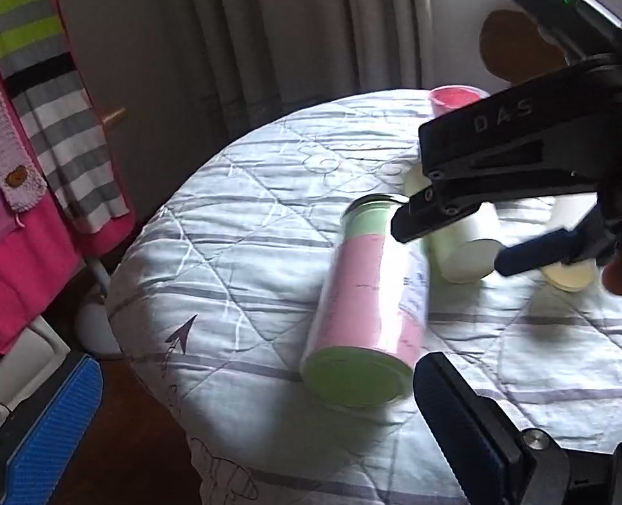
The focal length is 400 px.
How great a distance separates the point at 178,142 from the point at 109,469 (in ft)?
3.868

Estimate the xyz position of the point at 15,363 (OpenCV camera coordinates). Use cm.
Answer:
(-79.0, 31.3, 83.1)

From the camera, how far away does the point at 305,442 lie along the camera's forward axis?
0.711 ft

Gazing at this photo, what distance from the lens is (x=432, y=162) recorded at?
0.128 metres

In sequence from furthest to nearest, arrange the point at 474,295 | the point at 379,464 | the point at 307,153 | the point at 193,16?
the point at 193,16 > the point at 307,153 > the point at 474,295 > the point at 379,464

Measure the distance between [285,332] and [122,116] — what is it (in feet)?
3.028

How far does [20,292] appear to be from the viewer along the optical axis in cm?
80.0

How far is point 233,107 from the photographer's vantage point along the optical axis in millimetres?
1287

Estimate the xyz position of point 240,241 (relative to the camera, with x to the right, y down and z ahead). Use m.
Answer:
(-0.064, -0.010, 0.358)

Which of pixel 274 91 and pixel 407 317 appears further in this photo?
pixel 274 91

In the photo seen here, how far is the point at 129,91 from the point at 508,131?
139.1cm

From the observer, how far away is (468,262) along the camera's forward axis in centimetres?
27.4

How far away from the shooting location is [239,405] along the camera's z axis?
23.9cm

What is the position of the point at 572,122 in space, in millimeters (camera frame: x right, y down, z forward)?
(78, -36, 93)

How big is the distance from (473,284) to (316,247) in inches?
5.32

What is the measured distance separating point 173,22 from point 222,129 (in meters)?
0.453

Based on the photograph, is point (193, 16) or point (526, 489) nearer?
point (526, 489)

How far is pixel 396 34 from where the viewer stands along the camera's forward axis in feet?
2.847

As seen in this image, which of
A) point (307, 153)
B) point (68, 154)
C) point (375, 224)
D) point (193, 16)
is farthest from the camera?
point (193, 16)

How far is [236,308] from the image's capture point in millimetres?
299

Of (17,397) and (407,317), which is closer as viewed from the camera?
(407,317)

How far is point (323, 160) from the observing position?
443 millimetres

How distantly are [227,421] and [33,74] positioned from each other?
36.41 inches
